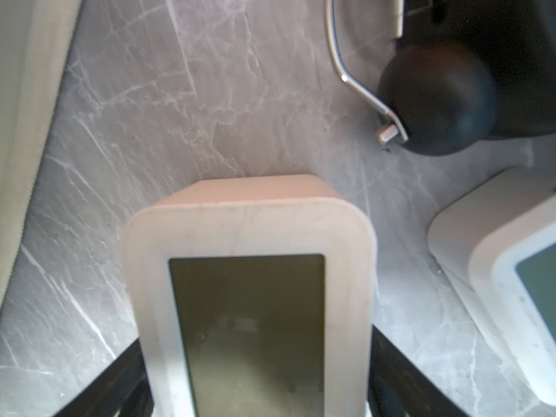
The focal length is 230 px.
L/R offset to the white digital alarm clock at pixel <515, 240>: 9cm to the right
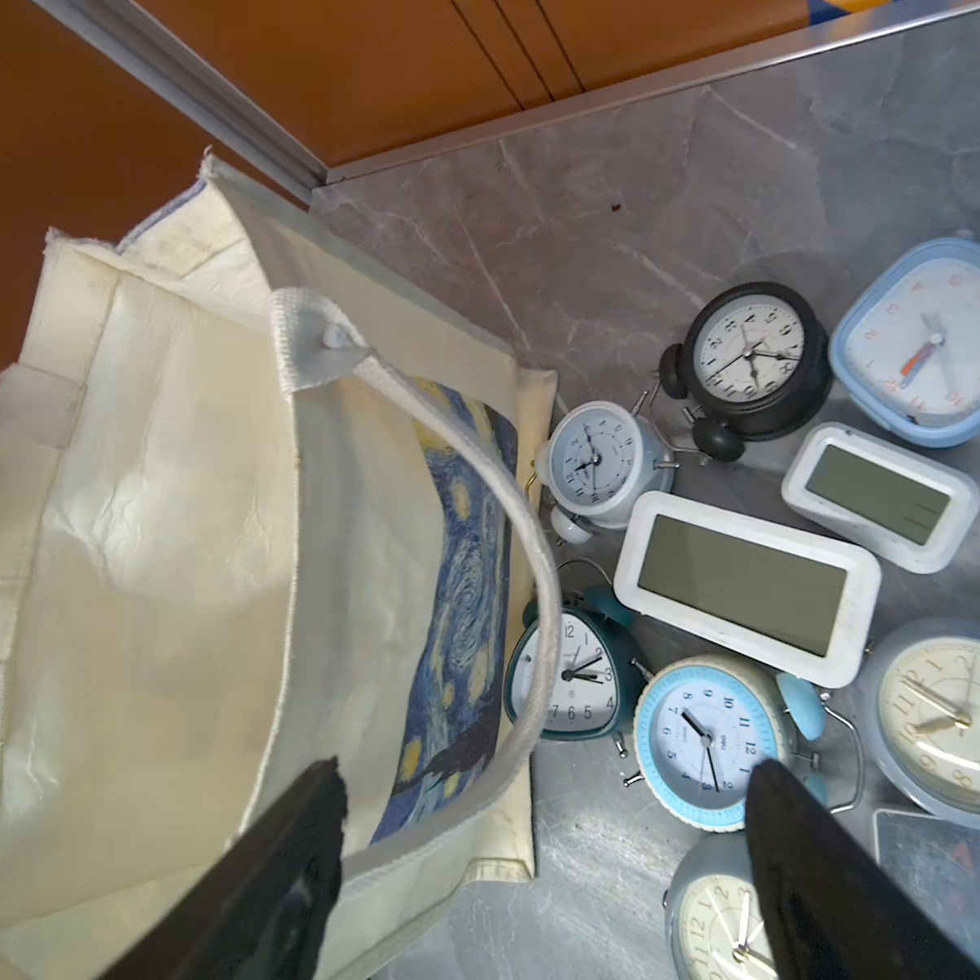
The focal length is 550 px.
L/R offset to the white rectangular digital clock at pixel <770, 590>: 12cm to the right
